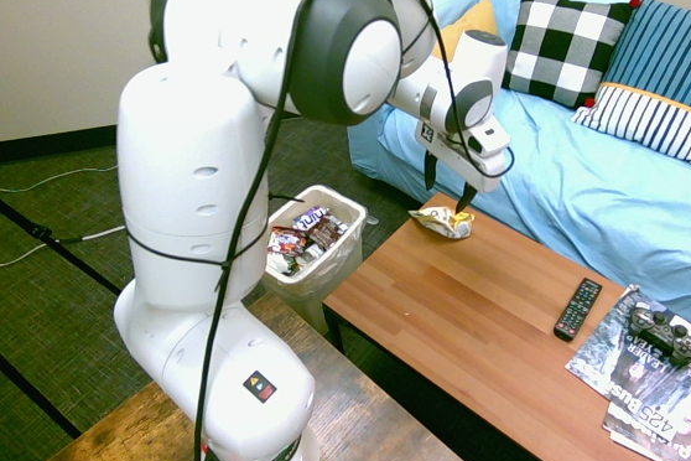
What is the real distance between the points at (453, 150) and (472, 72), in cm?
19.4
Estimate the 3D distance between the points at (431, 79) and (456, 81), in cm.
3.6
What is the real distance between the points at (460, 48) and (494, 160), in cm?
19.6
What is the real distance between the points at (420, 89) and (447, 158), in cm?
21.3
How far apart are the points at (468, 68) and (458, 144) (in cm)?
17.0
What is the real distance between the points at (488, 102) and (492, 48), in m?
0.077
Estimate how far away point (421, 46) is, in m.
0.504
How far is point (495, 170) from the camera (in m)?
0.832
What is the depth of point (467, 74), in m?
0.704
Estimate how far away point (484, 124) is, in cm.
81.9
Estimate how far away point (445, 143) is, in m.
0.892
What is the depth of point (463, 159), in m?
0.868
